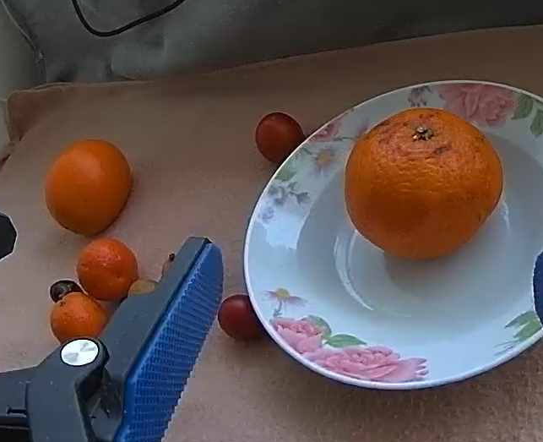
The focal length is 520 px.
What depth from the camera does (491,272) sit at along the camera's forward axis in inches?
8.85

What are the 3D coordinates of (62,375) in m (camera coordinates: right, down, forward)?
(-0.035, 0.026, 0.078)

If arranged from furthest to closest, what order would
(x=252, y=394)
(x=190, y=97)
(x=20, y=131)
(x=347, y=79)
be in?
(x=20, y=131) > (x=190, y=97) > (x=347, y=79) > (x=252, y=394)

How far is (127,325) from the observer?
9.3cm

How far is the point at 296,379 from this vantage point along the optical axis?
0.244 meters

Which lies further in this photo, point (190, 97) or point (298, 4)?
point (190, 97)

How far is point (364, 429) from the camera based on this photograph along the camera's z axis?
0.212 meters

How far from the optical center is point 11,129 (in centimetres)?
56.4

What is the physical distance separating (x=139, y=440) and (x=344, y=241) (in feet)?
0.685

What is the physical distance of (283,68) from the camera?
1.290 ft

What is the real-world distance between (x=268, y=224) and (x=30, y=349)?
210mm

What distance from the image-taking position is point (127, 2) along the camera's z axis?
1.343 ft

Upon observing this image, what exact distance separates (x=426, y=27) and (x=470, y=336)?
220mm

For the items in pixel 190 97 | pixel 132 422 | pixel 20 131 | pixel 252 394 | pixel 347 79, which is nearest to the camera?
pixel 132 422

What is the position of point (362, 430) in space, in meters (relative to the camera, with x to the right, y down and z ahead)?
(0.035, 0.093, 0.212)

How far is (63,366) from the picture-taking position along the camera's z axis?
0.264 feet

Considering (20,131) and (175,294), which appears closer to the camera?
(175,294)

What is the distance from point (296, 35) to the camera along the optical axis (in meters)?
0.356

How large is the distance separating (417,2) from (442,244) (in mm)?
171

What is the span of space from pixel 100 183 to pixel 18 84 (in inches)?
11.54

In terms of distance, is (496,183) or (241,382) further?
(241,382)

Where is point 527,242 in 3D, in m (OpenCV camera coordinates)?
(0.116, 0.013, 0.220)

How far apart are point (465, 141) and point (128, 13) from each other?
0.330 meters
